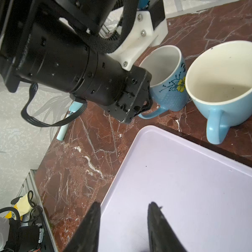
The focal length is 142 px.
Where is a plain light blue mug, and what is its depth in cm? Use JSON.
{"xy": [226, 83], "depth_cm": 23.1}
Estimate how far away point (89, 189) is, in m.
0.394
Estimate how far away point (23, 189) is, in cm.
65.6
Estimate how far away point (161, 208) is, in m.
0.259
